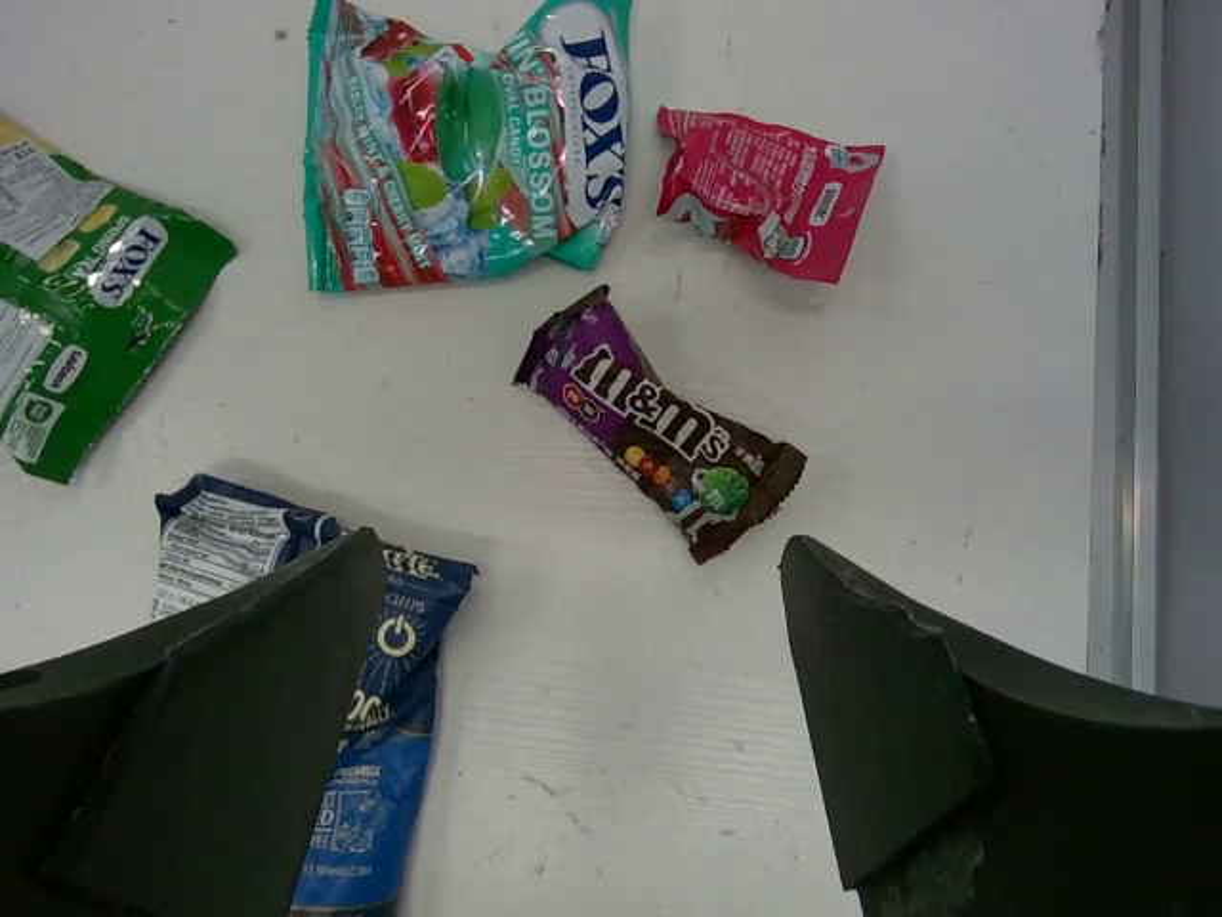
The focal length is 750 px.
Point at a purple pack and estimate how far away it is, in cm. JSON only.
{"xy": [661, 423], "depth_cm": 30.8}
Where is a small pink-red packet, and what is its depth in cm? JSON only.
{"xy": [770, 188], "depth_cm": 31.5}
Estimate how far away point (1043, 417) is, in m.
0.33
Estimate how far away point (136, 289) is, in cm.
33.2
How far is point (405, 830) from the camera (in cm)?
30.9
